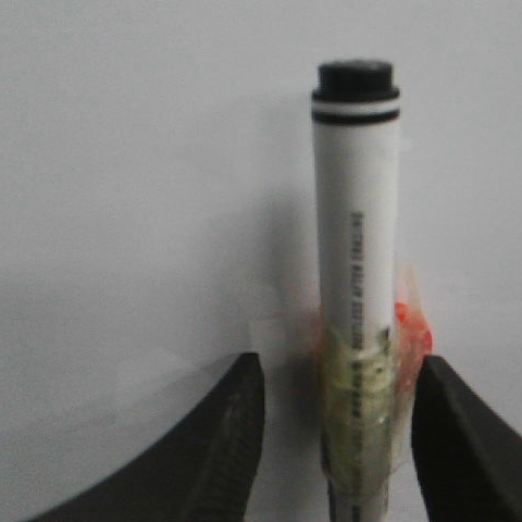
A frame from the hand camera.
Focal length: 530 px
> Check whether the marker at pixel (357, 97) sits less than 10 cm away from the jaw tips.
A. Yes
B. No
A.
